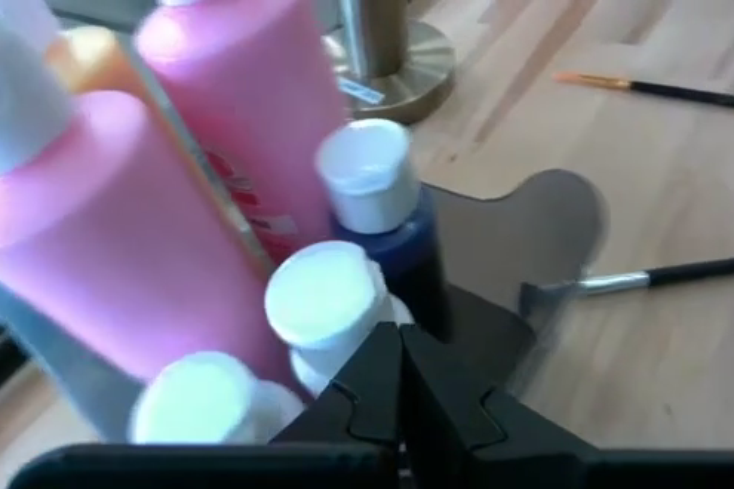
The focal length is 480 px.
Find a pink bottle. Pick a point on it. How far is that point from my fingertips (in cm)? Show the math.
Where the fingertips would meet: at (397, 354), depth ≈ 11.0 cm
Pink bottle: at (229, 51), depth ≈ 11.7 cm
Ahead = object depth - fingertip depth = 11.7 - 11.0 = 0.7 cm
Right of the fingertips ≈ -4.1 cm
Down from the fingertips ≈ -7.3 cm
Straight-line distance = √(ahead² + right² + down²) = √(0.7² + (-4.1)² + (-7.3)²) = 8.4 cm
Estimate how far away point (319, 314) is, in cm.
9.7
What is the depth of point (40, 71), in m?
0.09
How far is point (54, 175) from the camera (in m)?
0.09
